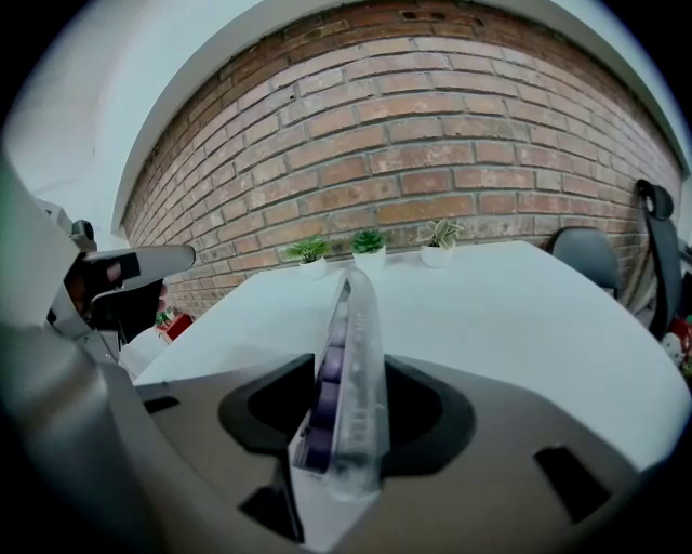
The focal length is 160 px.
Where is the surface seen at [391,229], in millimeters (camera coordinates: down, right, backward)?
(-105, 107, -362)

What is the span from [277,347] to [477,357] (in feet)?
0.759

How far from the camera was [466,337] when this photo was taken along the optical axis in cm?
14.6

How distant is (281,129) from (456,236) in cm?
48.8

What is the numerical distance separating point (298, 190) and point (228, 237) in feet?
1.009

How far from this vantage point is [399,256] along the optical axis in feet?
1.183

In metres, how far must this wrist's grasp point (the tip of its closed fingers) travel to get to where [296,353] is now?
0.103

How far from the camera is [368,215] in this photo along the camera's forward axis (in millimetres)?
359

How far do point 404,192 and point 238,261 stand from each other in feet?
1.804

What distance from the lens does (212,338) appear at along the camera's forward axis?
233mm

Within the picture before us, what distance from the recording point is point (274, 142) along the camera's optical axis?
31.5 cm

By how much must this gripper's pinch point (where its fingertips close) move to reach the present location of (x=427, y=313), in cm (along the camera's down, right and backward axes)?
(-0.4, 11.2, -8.7)

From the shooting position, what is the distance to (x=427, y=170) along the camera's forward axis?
0.287m

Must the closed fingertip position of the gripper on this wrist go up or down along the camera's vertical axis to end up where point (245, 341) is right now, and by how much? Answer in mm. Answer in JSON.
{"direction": "down", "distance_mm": 48}

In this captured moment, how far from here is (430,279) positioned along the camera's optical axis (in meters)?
0.256

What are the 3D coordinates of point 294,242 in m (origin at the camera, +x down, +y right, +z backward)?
(-0.088, -0.140, -0.430)

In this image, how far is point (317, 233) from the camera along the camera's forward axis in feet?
1.324

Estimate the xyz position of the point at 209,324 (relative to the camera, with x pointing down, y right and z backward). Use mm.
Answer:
(101, -284, -273)

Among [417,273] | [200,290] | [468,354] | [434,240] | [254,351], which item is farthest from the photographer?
[200,290]

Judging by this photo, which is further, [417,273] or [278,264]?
[278,264]

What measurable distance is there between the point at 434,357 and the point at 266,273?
0.481 meters

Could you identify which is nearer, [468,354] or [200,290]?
[468,354]

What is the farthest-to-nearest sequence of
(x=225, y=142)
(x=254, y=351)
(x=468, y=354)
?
1. (x=225, y=142)
2. (x=254, y=351)
3. (x=468, y=354)

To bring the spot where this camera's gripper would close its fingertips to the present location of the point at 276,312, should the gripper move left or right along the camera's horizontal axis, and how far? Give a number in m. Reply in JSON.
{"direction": "left", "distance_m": 0.116}

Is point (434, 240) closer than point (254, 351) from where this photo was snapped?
No

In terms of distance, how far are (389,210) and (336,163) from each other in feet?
0.515

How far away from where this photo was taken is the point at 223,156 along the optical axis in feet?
1.140
